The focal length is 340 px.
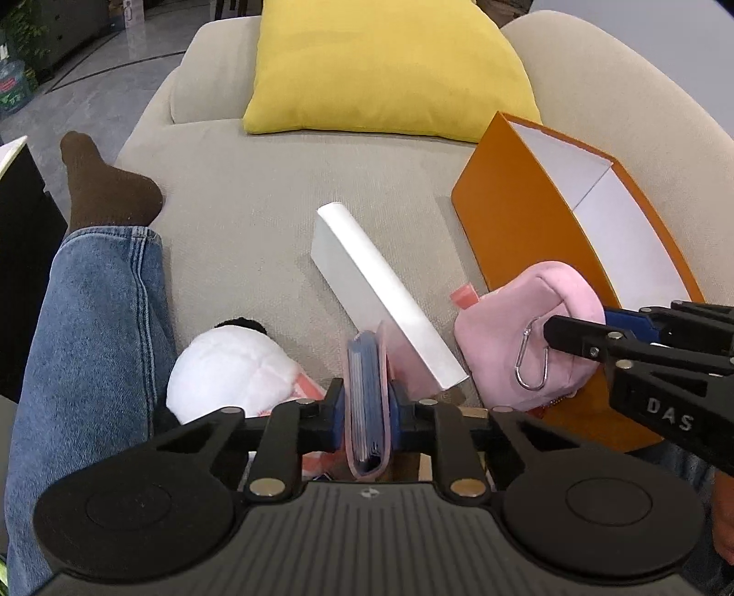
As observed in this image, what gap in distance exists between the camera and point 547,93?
1.412 feet

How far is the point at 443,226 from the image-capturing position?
345 mm

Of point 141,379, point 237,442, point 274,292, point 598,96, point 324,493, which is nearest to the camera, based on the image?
point 324,493

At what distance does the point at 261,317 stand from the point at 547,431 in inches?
8.95

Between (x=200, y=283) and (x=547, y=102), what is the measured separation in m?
0.556

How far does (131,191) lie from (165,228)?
0.184 feet

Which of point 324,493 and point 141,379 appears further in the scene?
point 141,379

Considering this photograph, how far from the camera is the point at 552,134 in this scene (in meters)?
0.288

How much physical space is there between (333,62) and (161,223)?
0.288 metres

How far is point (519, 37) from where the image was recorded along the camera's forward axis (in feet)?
1.518

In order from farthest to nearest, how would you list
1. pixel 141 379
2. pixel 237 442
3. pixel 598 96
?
pixel 598 96, pixel 141 379, pixel 237 442

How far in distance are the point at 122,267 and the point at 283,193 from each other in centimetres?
18.6

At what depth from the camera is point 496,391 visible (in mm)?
228

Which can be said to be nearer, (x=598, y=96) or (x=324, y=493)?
(x=324, y=493)

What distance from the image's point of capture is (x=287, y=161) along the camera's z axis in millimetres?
357

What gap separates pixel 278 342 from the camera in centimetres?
25.3

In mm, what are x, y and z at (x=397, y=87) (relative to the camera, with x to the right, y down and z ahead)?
(26, -285, 371)

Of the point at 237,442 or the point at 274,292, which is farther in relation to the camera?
the point at 274,292

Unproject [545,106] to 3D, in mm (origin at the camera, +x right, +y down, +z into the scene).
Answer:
(274, -335, 437)

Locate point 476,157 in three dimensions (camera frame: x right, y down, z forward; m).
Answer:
(0.098, -0.152, 0.304)

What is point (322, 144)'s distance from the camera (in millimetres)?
381

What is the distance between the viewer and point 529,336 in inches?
7.88

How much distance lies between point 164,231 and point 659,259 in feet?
1.747
